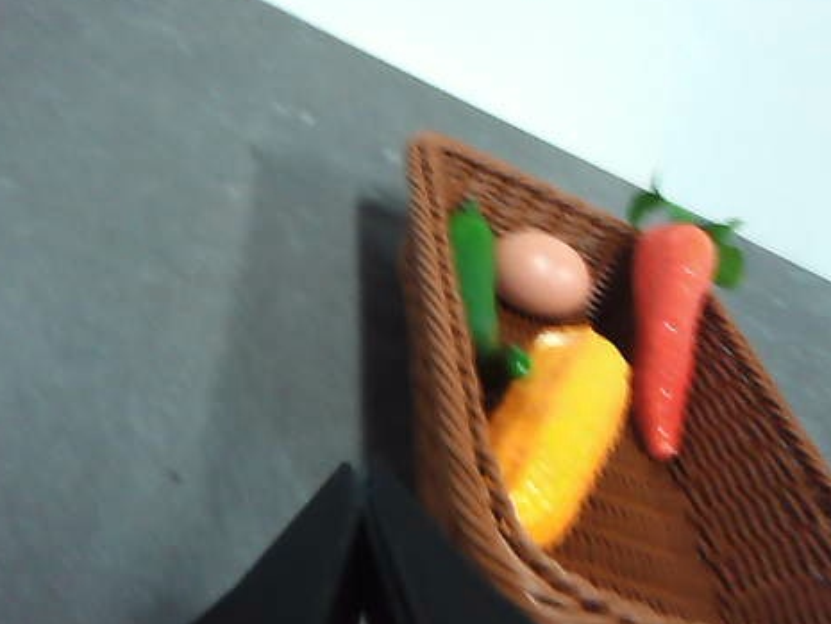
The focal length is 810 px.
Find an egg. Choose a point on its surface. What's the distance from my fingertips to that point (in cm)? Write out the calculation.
Where the fingertips would meet: at (368, 484), depth ≈ 12.3 cm
Egg: at (540, 274), depth ≈ 43.8 cm
Ahead = object depth − fingertip depth = 43.8 − 12.3 = 31.5 cm
Right of the fingertips ≈ 9.5 cm
Down from the fingertips ≈ -3.7 cm
Total distance = √(ahead² + right² + down²) = √(31.5² + 9.5² + (-3.7)²) = 33.1 cm
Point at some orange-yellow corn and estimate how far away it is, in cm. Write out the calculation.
Position in the image: (556, 422)
Edges: (501, 402), (605, 458)
Size in pixels = √((605 − 501)² + (458 − 402)²) = 118 px
Real size ≈ 4.3 cm
Depth = focal length × real size ÷ size in pixels = 810 × 4.3 ÷ 118 = 29.5 cm
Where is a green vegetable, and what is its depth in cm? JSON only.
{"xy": [469, 233], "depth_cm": 41.1}
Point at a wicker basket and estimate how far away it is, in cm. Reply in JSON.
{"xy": [719, 578], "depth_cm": 34.6}
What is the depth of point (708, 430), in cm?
40.7
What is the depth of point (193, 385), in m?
0.311
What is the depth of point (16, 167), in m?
0.366
